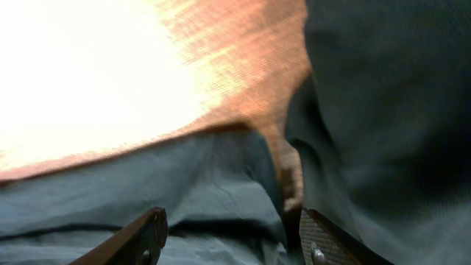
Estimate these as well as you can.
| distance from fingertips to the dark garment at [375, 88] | 7.3 centimetres |
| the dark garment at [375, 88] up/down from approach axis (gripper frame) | 5.0 centimetres up |
